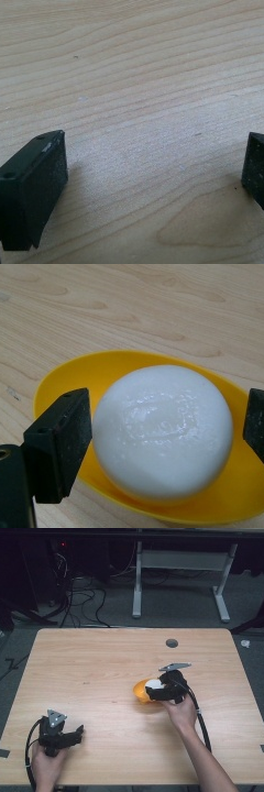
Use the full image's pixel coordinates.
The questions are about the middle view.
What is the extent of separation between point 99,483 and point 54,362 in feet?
0.449

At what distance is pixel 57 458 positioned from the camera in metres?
0.069

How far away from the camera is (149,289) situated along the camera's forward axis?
9.28 inches

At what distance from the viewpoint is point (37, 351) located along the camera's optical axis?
0.218m

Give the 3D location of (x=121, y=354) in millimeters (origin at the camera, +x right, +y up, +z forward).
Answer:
(-6, 23, 137)

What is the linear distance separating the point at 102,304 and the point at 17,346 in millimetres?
88

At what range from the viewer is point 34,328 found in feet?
0.761

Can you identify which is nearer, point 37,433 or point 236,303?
point 37,433

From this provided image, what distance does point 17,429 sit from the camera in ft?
0.605

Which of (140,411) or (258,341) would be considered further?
(258,341)

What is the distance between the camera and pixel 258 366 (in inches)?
7.13

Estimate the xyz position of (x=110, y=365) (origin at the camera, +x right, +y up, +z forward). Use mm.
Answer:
(-12, 18, 140)

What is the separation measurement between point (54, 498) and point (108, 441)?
0.124 ft

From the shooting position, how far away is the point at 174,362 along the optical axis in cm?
13.3

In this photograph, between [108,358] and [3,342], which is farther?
[3,342]

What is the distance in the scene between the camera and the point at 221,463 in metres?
0.096

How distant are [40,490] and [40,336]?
0.609 ft
